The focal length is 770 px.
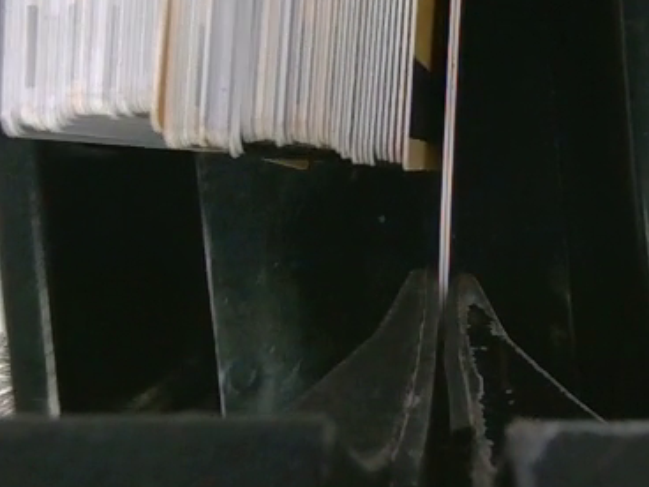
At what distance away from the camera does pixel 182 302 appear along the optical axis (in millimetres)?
197

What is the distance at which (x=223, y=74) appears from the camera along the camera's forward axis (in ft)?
0.40

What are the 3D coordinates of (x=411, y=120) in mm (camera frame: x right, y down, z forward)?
(14, -19, 120)

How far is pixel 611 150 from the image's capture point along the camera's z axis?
0.428 feet

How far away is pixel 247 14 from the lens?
0.396ft

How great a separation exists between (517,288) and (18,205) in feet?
0.41

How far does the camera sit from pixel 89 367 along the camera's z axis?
5.95 inches

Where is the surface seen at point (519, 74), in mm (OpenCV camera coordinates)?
(52, -45, 198)

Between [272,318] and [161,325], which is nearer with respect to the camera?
[161,325]

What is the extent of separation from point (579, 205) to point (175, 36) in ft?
0.36

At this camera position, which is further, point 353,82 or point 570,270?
point 570,270

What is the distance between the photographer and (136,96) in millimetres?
125

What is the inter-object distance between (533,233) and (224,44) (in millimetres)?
111

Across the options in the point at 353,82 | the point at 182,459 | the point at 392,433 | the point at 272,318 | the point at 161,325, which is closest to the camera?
the point at 182,459

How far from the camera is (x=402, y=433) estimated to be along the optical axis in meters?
0.07

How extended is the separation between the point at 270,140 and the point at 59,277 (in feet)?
0.16

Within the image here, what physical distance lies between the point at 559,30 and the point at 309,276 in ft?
0.30

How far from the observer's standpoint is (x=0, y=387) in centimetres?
23.1

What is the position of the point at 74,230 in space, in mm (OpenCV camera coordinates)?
(-45, -3, 149)

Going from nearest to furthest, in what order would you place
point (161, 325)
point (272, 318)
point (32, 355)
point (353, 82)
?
point (353, 82) → point (32, 355) → point (161, 325) → point (272, 318)

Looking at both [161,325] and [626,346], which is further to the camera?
[161,325]

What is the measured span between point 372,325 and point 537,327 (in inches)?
1.76

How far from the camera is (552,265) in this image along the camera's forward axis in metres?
0.20
